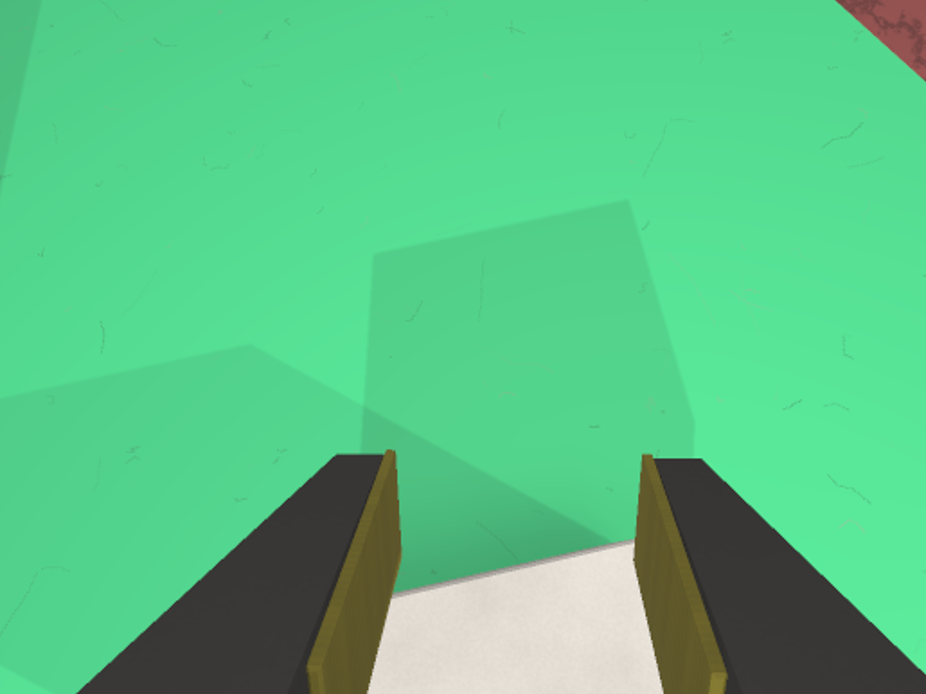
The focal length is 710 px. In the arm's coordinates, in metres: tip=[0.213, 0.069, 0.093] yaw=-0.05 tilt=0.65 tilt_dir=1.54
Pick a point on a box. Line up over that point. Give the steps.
Box: pixel (518, 682)
Where the gripper would land if lowered vertically: (526, 537)
Error right in the picture ≈ 0.000 m
Error up in the picture ≈ -0.036 m
Picture right, in the arm's axes = (cos(yaw), sin(yaw)) = (cos(-0.05), sin(-0.05)) = (0.999, -0.050)
Picture up, in the arm's axes = (-sin(yaw), cos(yaw)) = (0.050, 0.999)
Move = error right · picture right + error up · picture up = 0.000 · (0.999, -0.050) + (-0.036) · (0.050, 0.999) = (-0.002, -0.036) m
New position = tip + move = (0.213, 0.069) + (-0.002, -0.036) = (0.211, 0.033) m
Distance to move = √((-0.002)² + (-0.036)²) = 0.036 m
Lined up to begin with (within 0.02 m)? 0.036 ≥ 0.02, so no
